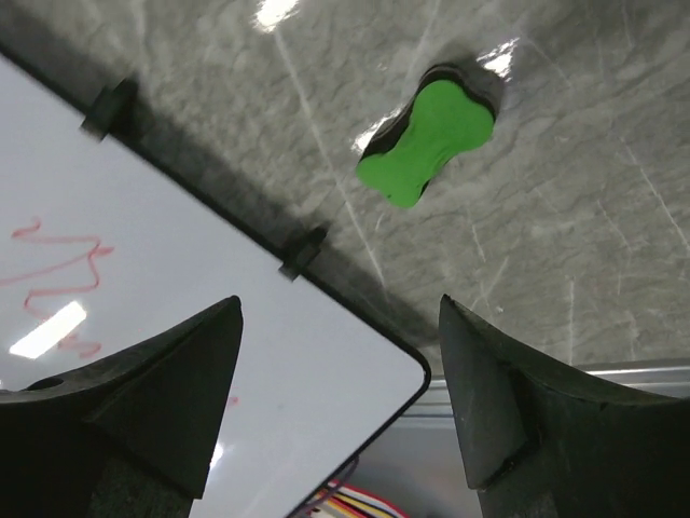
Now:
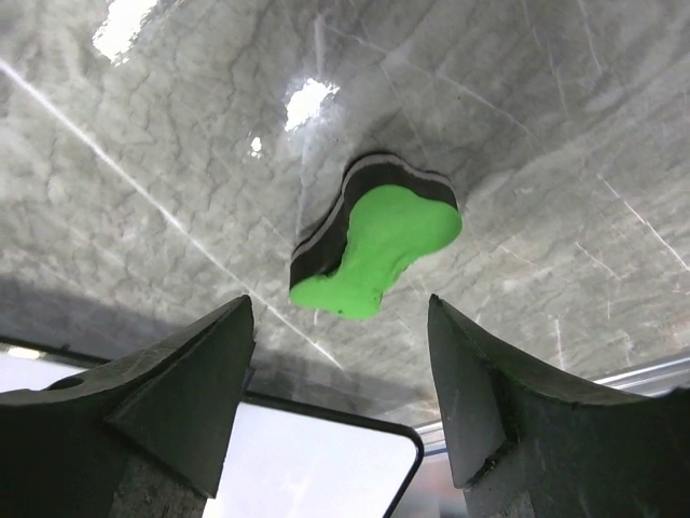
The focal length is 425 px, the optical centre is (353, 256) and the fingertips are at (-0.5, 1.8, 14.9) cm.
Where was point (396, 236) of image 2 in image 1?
[444, 128]
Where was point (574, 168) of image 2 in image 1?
[602, 127]
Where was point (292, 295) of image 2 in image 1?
[357, 171]
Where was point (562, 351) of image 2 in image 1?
[573, 322]
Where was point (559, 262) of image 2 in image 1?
[580, 218]
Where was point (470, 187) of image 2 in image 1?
[520, 126]
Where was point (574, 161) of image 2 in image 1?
[603, 120]
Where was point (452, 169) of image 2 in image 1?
[510, 106]
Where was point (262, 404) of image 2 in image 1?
[314, 283]
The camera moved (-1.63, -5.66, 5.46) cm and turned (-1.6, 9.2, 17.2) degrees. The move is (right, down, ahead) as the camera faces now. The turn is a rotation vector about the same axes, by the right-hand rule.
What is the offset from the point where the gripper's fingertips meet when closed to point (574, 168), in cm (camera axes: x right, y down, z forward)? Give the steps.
In image 1: (602, 127)
Lens distortion: small
Without the rotation = (602, 127) rotated by (1.6, -9.2, -17.2) degrees = (474, 69)
Parallax in x = 474 − 574 = -100 px
Pixels from centre = 474 − 353 = 121 px
Depth = (focal length × move right − pixels from centre × move ahead) ÷ parallax = (425 × (-1.63) − 121 × 5.46) ÷ (-100) = (-692.75 − 660.66) ÷ (-100) = -1353.41 ÷ (-100) = 13.5 cm
Right of the camera = (x − centre x) × depth ÷ focal length = (574 − 353) × 13.5 ÷ 425 = 7.0 cm
Down from the camera = (y − centre y) × depth ÷ focal length = (168 − 256) × 13.5 ÷ 425 = -2.8 cm
From the fingertips = (right, down, depth) − fingertips = (7.0, -2.8, 13.5) − (-0.5, 1.8, 14.9) = (7.5, -4.6, -1.4) cm
Between the fingers? no
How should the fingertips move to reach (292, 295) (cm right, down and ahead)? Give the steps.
In image 1: (357, 171)
Lens distortion: small
Without the rotation = (357, 171) rotated by (1.6, -9.2, -17.2) degrees = (261, 170)
Parallax in y = 170 − 295 = -125 px
Pixels from centre = 170 − 256 = -86 px
Depth = (focal length × move down − pixels from centre × move ahead) ÷ parallax = (425 × (-5.66) − (-86) × 5.46) ÷ (-125) = (-2405.5 − (-469.56)) ÷ (-125) = -1935.94 ÷ (-125) = 15.5 cm
Right of the camera = (x − centre x) × depth ÷ focal length = (292 − 353) × 15.5 ÷ 425 = -2.2 cm
Down from the camera = (y − centre y) × depth ÷ focal length = (295 − 256) × 15.5 ÷ 425 = 1.4 cm
From the fingertips = (right, down, depth) − fingertips = (-2.2, 1.4, 15.5) − (-0.5, 1.8, 14.9) = (-1.7, -0.4, 0.6) cm
Between the fingers? maybe
